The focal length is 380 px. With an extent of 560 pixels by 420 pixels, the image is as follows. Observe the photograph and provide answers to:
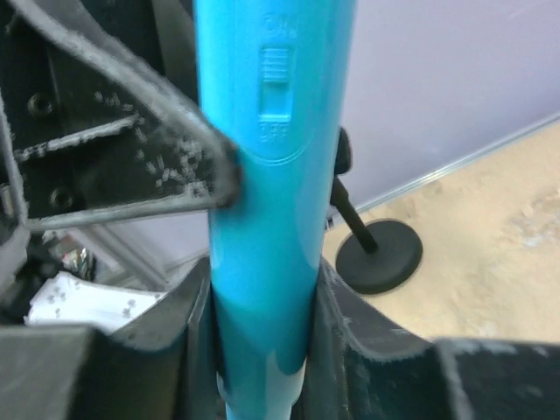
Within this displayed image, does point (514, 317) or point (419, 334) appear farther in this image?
point (419, 334)

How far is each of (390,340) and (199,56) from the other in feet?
0.217

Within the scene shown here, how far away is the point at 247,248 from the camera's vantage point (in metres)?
0.091

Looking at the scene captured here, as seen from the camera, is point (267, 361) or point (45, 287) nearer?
point (267, 361)

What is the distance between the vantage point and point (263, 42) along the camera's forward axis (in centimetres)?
6.9

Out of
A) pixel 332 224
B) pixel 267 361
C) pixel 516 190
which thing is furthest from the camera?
pixel 332 224

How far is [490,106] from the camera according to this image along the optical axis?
533mm

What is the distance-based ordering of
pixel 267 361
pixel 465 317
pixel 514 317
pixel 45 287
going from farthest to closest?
pixel 45 287
pixel 465 317
pixel 514 317
pixel 267 361

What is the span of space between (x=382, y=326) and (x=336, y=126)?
0.143 feet

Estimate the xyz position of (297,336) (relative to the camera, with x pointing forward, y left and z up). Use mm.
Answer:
(107, -5, -36)

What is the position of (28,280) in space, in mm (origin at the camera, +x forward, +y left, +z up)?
(411, 282, -79)

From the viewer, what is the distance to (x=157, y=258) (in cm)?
72.3

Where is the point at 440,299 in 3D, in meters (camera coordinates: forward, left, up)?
(0.395, -0.166, -0.093)

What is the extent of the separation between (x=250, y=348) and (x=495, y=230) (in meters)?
0.395

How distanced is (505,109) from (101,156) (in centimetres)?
57.6

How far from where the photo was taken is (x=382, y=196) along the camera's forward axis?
0.601 m

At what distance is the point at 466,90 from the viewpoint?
1.711 ft

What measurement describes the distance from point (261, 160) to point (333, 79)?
2.2 centimetres

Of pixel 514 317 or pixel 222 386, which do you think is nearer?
pixel 222 386

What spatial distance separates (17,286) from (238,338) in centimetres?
41.1

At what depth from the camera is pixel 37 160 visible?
11.2 centimetres

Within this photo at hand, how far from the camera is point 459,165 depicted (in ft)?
1.822

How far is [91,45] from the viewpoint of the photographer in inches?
3.60
